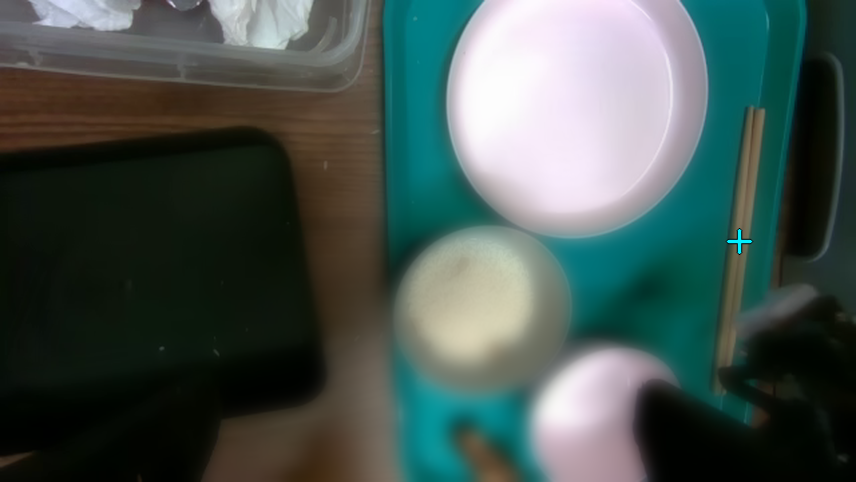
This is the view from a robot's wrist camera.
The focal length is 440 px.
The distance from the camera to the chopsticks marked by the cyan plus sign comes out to thirty-five centimetres.
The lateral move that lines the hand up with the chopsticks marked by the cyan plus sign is twenty-five centimetres right.
